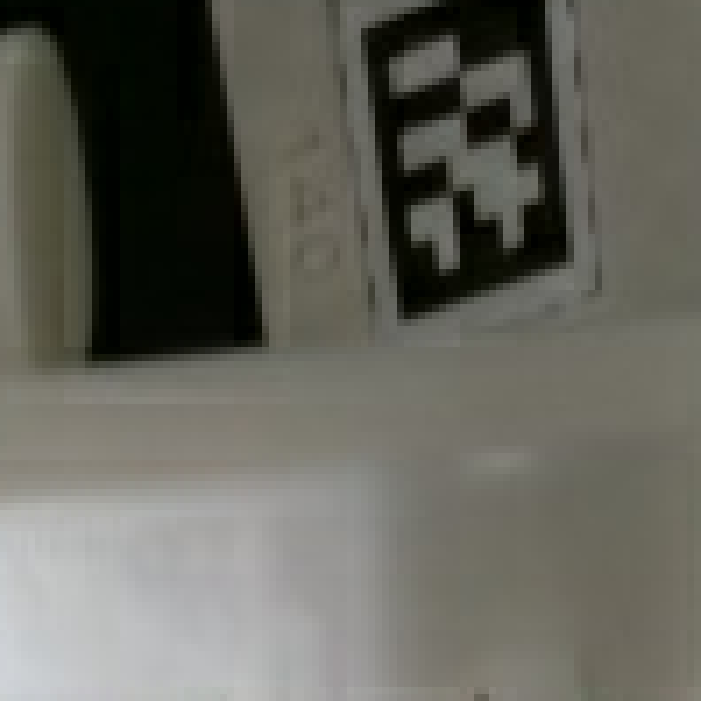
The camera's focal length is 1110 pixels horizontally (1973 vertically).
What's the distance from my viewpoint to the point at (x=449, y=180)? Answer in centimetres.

The point at (x=449, y=180) sits about 12.3 centimetres away.

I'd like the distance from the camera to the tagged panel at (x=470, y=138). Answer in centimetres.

Roughly 12.2 centimetres from the viewpoint.

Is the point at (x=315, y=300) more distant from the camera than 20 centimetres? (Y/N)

N.

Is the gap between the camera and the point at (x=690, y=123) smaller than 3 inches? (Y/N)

N.

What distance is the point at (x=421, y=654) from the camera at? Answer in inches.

3.1 inches from the camera.

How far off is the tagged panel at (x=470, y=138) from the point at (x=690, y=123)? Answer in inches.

Estimated: 1.0 inches.

